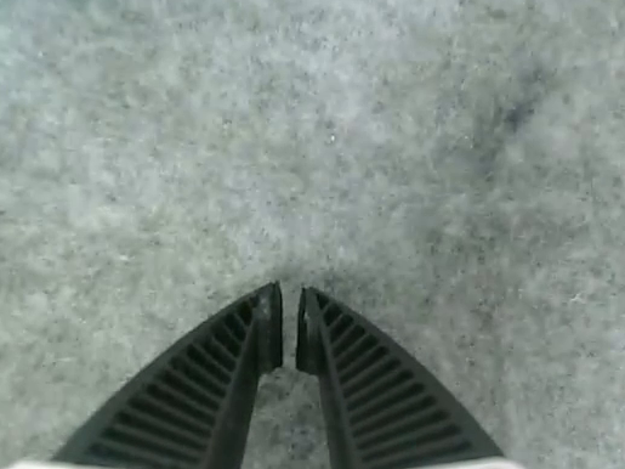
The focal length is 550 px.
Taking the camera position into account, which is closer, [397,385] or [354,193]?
[397,385]

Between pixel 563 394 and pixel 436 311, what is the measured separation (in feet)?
0.147

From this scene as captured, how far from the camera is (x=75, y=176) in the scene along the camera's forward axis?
128 millimetres

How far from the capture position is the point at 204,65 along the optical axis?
0.435 feet

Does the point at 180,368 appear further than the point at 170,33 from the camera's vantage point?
No

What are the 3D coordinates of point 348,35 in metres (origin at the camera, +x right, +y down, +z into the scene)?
(0.009, -0.051, 0.140)

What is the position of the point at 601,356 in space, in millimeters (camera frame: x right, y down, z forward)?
(81, 34, 153)

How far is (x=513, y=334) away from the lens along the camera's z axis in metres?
0.147

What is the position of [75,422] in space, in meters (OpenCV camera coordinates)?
(-0.054, 0.043, 0.129)

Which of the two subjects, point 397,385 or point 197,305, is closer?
point 397,385

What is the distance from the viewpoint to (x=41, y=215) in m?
0.126

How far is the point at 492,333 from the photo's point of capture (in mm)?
145

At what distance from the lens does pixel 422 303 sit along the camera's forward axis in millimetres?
141

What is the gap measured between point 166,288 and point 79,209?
0.027 m

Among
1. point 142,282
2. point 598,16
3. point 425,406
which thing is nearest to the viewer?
point 425,406

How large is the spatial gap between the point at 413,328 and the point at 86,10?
0.110m

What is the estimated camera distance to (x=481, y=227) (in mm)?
145

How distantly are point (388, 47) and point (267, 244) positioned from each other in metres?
0.061

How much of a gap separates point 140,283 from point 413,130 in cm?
7.8

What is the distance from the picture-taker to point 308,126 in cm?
13.7

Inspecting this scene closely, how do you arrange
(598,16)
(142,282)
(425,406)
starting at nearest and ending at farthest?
(425,406), (142,282), (598,16)

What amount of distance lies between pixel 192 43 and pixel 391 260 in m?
0.073

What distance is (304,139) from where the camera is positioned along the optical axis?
5.38 inches
